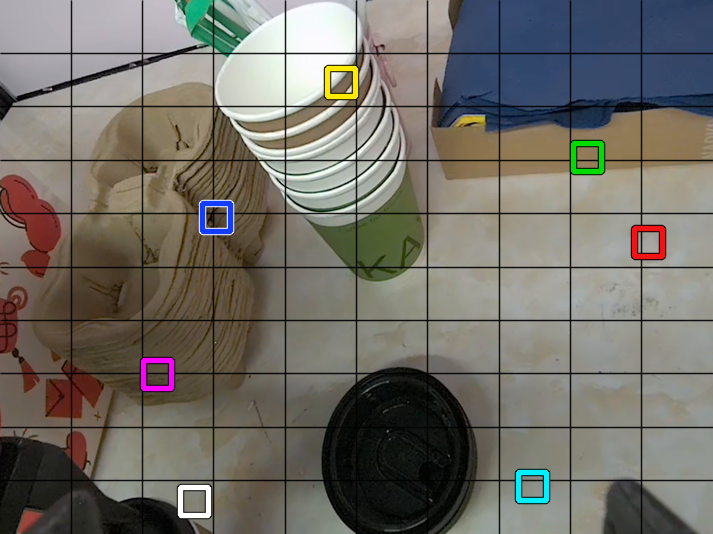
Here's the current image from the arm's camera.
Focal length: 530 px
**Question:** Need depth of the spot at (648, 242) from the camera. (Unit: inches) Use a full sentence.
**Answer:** The image puts the spot at (648, 242) at a depth of 14.0 inches.

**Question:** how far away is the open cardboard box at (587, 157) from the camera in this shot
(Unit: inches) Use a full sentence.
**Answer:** The open cardboard box at (587, 157) lies at roughly 15.1 inches from the camera.

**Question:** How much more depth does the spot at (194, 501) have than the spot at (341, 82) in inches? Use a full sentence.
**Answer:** The front-to-back separation from the spot at (341, 82) back to the spot at (194, 501) is 4.8 inches.

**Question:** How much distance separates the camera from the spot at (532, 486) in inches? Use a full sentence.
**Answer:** Looking through the camera, the spot at (532, 486) is about 12.3 inches away.

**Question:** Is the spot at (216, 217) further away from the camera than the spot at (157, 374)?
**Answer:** Yep.

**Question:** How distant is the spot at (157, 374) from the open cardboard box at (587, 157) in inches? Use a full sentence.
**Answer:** The direct distance between the open cardboard box at (587, 157) and the spot at (157, 374) works out to 13.0 inches.

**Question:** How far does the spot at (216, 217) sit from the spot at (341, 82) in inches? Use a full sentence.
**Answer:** The distance from the spot at (341, 82) to the spot at (216, 217) is 7.0 inches.

